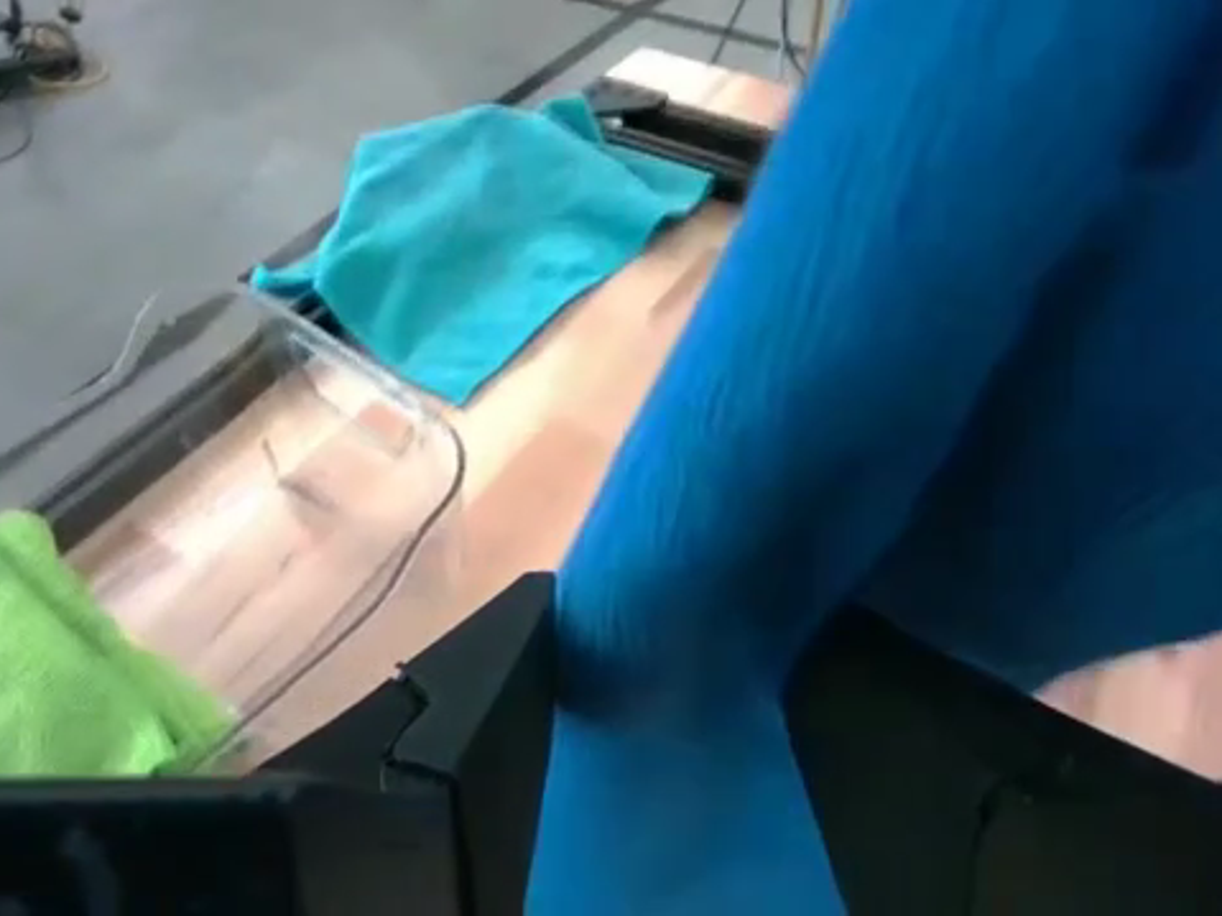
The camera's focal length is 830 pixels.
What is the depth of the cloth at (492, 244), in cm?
51.9
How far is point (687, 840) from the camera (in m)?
0.12
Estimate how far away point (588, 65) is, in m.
2.58
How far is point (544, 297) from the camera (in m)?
0.49
